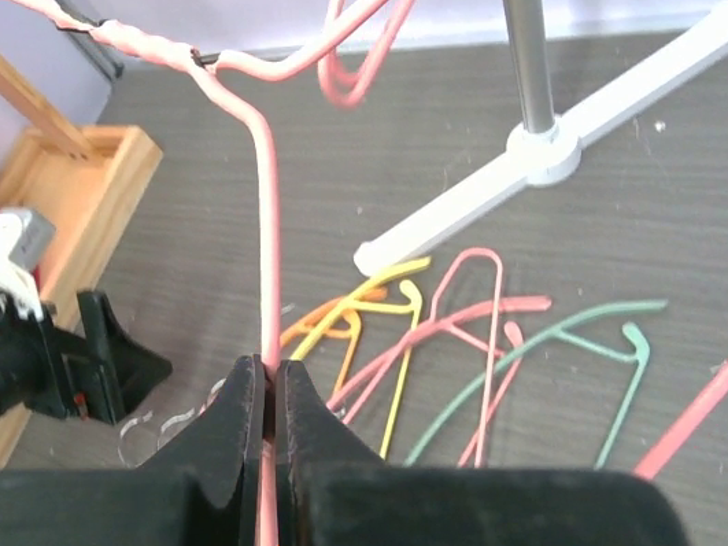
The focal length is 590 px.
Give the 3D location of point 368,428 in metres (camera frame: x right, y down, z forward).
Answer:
(0.002, 0.127, 0.482)

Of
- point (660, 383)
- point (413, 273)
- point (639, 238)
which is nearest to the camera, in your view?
point (660, 383)

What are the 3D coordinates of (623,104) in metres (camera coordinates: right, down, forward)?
(0.212, -0.139, 0.531)

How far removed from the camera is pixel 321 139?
656 mm

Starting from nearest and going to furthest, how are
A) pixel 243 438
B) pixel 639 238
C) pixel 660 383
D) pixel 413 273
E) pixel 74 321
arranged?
1. pixel 243 438
2. pixel 660 383
3. pixel 639 238
4. pixel 413 273
5. pixel 74 321

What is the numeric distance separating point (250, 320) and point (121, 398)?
0.588ft

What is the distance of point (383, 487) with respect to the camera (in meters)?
0.034

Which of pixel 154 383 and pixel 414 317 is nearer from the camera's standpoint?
pixel 154 383

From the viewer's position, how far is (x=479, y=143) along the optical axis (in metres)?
0.583

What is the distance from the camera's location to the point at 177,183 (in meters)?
0.701

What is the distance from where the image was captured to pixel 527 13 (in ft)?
1.368

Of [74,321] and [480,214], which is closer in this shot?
[480,214]

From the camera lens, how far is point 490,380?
468 millimetres

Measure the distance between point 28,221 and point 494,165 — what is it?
0.380m

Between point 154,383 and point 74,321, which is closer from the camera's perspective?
point 154,383

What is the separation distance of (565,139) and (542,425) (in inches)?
9.29

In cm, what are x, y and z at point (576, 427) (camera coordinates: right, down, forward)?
(14.8, 10.9, 43.6)

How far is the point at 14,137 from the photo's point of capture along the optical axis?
0.772 m

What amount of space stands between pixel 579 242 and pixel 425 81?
0.825 ft

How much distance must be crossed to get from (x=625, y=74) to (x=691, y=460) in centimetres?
31.7

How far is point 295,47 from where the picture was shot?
0.755 m

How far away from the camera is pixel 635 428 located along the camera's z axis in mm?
425

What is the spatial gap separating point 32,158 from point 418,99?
21.28 inches
